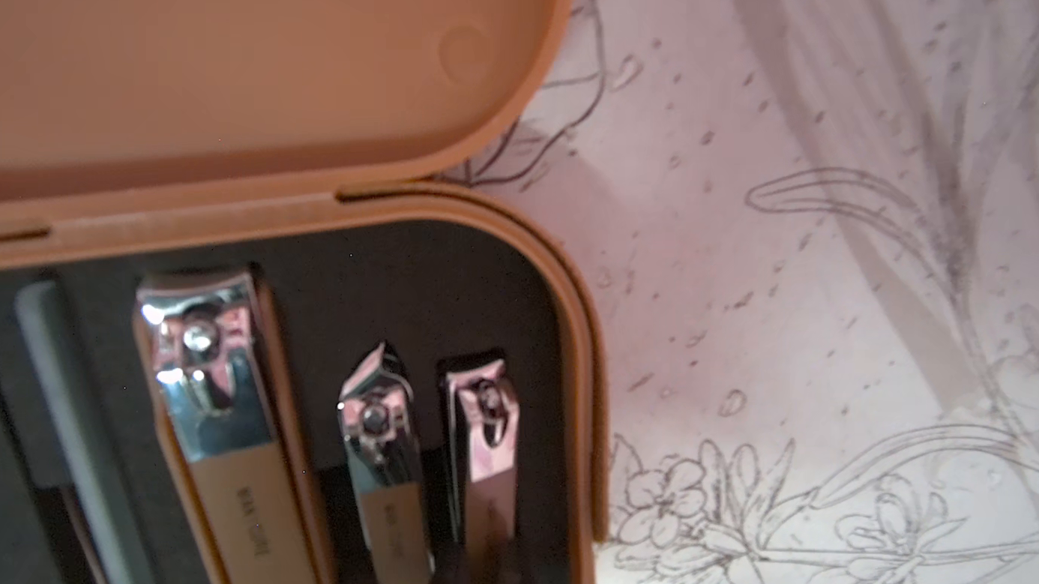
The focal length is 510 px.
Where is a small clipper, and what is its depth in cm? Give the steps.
Position in the image: (376, 415)
Edges: (354, 489), (421, 480)
Size in pixels = √((421 − 354)² + (489 − 480)²) = 68 px
True size ≈ 1.1 cm
Depth = focal length × true size ÷ size in pixels = 510 × 1.1 ÷ 68 = 8.2 cm
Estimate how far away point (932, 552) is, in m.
0.137
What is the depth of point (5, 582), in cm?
8.1
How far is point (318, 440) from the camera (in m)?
0.087
